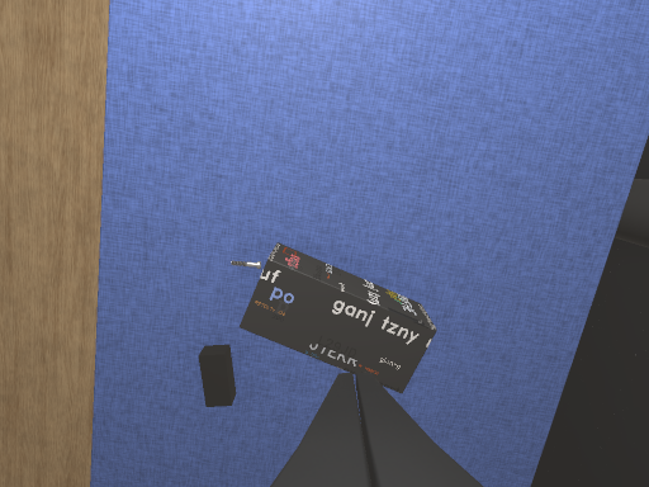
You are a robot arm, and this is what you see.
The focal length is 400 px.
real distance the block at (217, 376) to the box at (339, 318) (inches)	6.2
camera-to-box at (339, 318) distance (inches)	14.1
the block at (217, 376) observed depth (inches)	16.6
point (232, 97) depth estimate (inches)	15.0
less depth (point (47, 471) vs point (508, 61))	point (508, 61)
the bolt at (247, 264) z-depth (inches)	16.2
